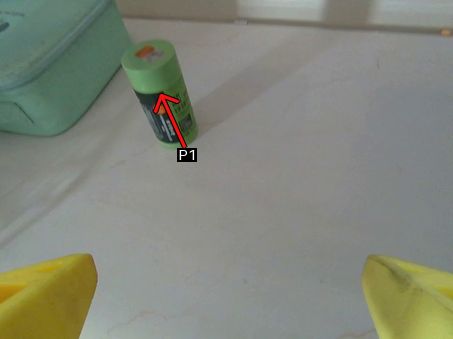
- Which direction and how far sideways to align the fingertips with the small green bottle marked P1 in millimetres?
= 63 to the left
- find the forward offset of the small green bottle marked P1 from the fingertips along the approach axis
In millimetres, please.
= 194
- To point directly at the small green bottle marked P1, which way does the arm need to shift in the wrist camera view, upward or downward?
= up
